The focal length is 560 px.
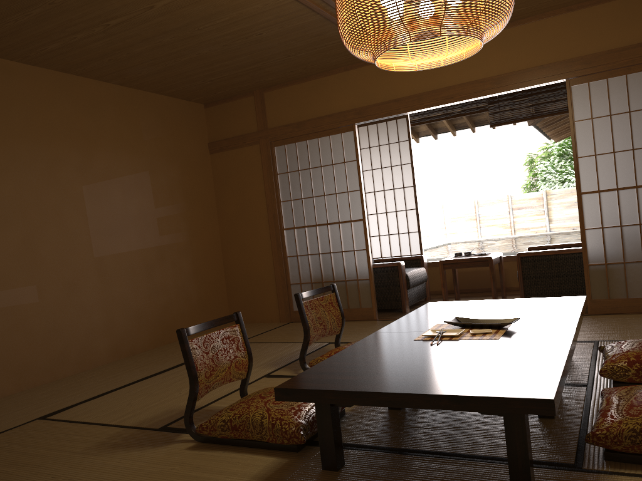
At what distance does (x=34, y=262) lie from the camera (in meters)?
4.29

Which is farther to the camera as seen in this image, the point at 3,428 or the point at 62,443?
the point at 3,428

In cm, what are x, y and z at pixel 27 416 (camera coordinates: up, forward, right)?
(-102, 342, -180)

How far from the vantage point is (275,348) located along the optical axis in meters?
4.65

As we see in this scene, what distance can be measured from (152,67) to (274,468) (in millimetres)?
3764

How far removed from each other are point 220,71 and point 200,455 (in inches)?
146

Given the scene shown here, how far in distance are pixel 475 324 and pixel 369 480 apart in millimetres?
1052

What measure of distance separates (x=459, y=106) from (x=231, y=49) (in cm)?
319

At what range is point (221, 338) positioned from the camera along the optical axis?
289 cm

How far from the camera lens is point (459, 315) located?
3217 mm

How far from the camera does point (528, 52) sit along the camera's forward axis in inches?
182

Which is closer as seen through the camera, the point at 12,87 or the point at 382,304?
the point at 12,87

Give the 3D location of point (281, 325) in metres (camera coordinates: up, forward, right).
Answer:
(-0.77, 5.78, -0.41)

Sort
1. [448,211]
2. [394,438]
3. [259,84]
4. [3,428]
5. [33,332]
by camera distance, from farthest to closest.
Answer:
[448,211], [259,84], [33,332], [3,428], [394,438]

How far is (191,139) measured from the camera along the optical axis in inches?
237

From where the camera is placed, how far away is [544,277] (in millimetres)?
5047

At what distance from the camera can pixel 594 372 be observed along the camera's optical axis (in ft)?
9.92

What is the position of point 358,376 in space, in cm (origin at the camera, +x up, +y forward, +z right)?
(-48, 214, 14)

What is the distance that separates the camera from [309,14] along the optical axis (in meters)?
4.01

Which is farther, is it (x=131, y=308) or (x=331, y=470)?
(x=131, y=308)

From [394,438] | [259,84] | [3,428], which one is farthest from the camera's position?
[259,84]

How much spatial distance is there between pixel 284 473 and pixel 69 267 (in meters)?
3.15

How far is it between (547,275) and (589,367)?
2.03 m
